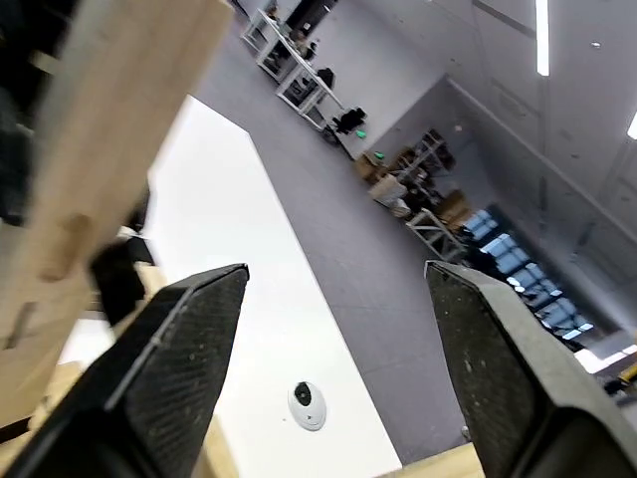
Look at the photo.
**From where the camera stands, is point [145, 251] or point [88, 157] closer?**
point [88, 157]

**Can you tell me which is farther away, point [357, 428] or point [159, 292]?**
point [357, 428]

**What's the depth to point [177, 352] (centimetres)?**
6.3

